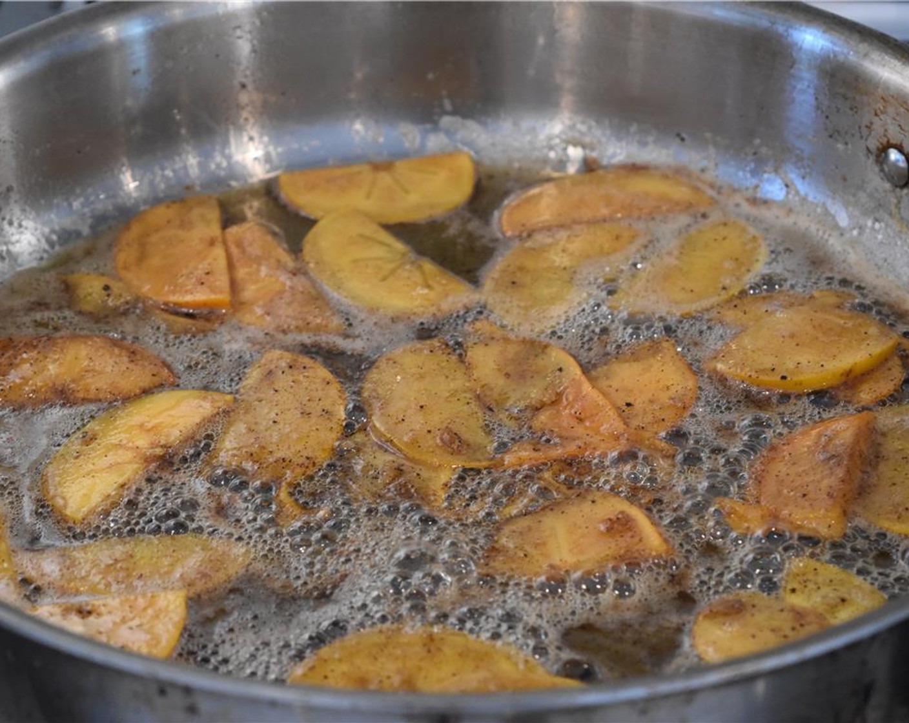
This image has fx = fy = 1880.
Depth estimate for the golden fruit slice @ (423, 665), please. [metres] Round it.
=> 0.43 m
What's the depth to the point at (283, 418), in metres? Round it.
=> 0.52 m
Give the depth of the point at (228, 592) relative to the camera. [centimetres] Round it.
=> 47 cm
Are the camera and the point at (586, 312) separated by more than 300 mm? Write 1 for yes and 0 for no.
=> 1
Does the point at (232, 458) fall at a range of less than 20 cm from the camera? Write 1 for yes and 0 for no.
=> 0
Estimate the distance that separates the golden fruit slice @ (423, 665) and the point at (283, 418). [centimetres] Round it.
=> 11 cm
